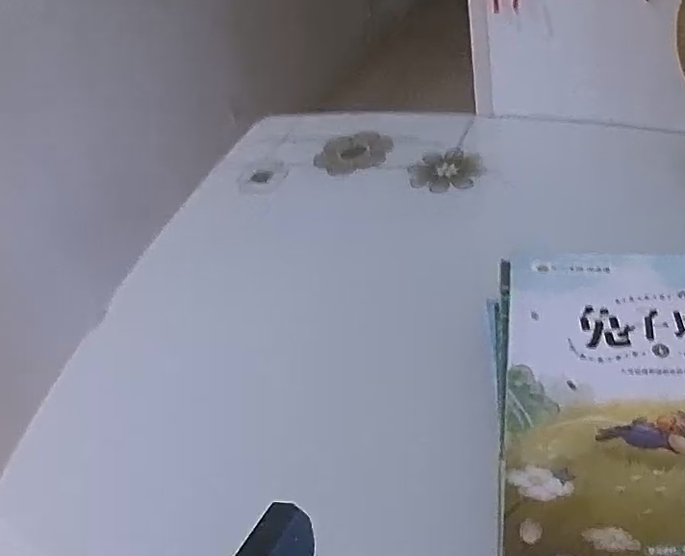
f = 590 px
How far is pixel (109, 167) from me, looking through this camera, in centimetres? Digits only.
156.6

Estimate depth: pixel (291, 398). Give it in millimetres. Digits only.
405

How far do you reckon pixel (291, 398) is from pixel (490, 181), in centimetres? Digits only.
28.5

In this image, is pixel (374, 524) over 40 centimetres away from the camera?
No

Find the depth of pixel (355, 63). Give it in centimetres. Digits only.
282.8

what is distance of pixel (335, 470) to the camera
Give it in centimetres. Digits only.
35.3

